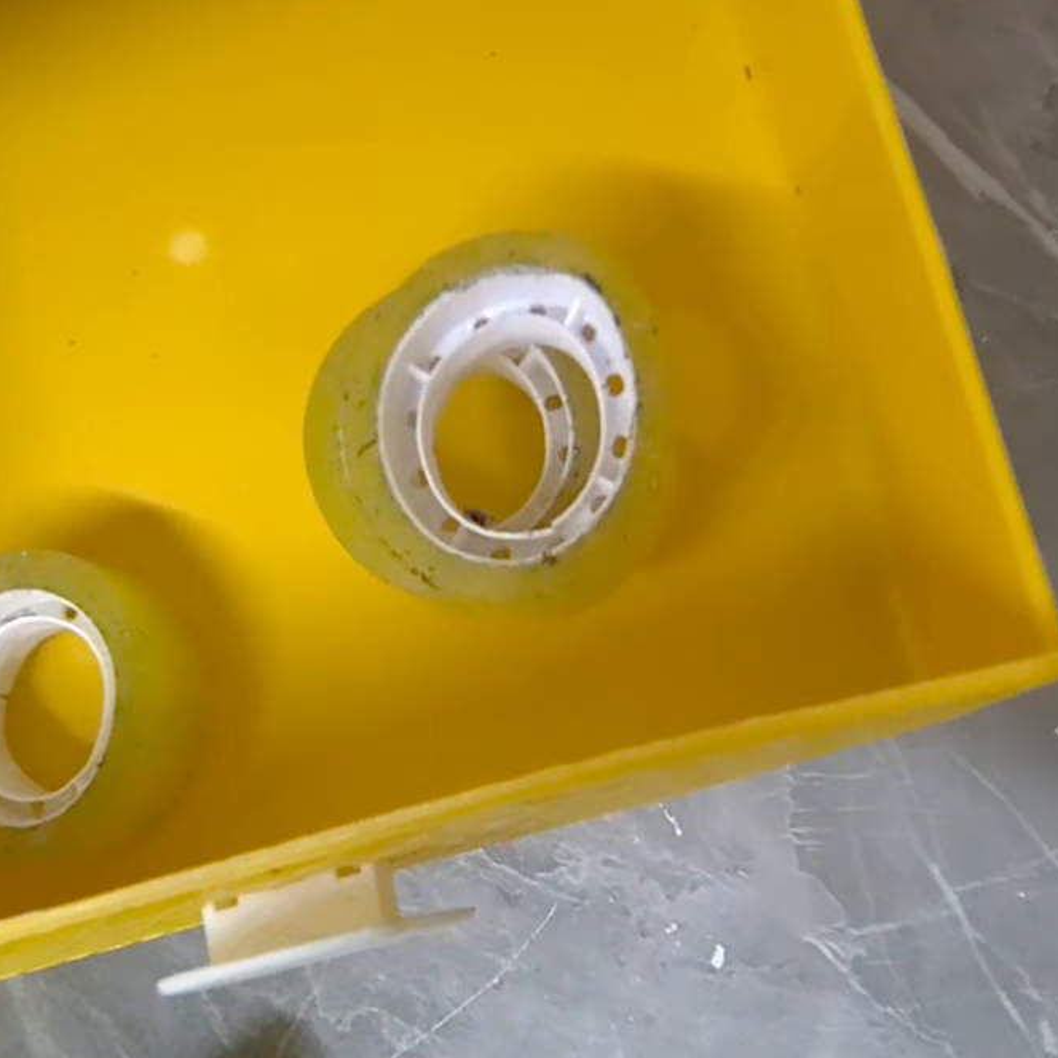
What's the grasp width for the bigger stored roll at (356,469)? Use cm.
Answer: roughly 5.6 centimetres
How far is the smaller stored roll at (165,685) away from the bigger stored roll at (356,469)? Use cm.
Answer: roughly 4.7 centimetres
